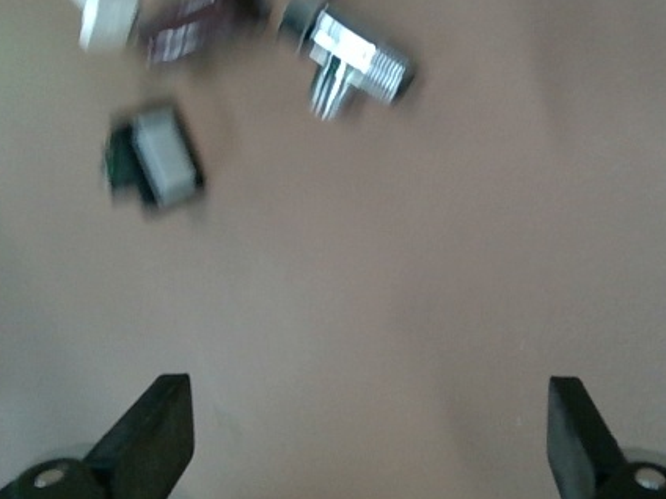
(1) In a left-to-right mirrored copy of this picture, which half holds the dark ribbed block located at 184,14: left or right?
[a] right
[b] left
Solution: [a] right
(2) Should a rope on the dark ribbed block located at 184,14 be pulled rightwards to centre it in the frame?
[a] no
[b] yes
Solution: [b] yes
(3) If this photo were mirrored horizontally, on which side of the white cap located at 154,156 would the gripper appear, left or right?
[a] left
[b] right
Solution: [a] left
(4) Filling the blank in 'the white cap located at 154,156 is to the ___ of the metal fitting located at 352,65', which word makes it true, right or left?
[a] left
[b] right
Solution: [a] left
